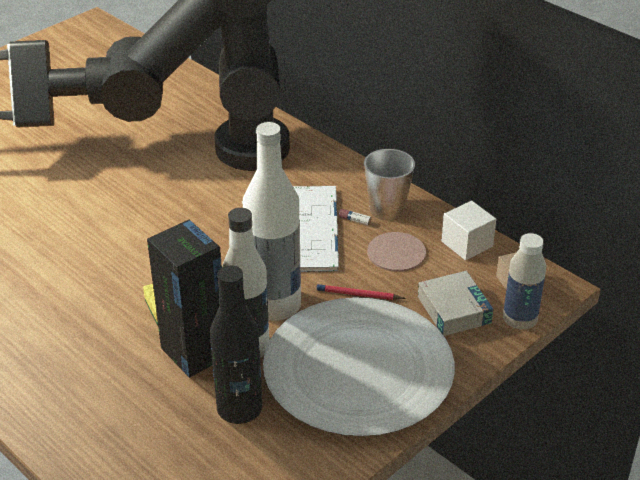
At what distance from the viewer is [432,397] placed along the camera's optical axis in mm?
1478

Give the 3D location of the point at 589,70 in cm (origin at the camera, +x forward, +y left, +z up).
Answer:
(179.5, -42.6, 26.8)

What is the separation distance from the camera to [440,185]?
85.95 inches

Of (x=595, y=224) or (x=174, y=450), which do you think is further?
(x=595, y=224)

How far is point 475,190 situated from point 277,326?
66.0 cm

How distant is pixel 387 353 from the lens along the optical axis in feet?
5.095

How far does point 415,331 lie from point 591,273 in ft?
1.809

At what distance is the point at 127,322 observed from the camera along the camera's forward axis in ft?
5.274

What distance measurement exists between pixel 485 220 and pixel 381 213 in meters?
0.171

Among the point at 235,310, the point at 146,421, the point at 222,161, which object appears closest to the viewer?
the point at 235,310

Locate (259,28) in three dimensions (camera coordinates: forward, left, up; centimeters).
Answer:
(175.4, 9.3, 32.7)

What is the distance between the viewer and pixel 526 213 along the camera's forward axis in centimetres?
204.8

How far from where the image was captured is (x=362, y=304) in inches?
63.55

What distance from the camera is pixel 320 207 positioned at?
179.5 centimetres

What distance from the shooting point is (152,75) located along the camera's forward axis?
177.1cm

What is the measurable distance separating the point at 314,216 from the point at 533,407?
2.540 feet

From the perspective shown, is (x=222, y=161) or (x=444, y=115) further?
(x=444, y=115)
